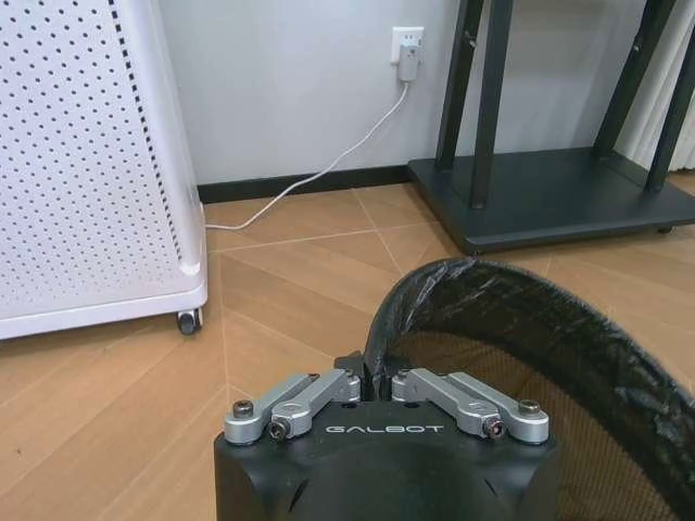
### Please tell me whether the spot at (193, 191) or the spot at (269, 147) is farther from the camera.
spot at (269, 147)

### how far behind the spot at (27, 233), depth-wise, is the spot at (550, 242), in cm?
47.8

### I'd like to know the distance between the spot at (248, 93) and the spot at (678, 201). Report lengths in cm.
115.2

### From where the camera is, is the spot at (210, 366) the more distant one compared to the spot at (248, 93)? True or false?
False

### Work out how far the spot at (678, 201) is from the camera's viewpoint. Report lengths in cm.
112.2

### How much distance lies between the spot at (269, 147) and the spot at (27, 233), point to point, in cm?
65.9

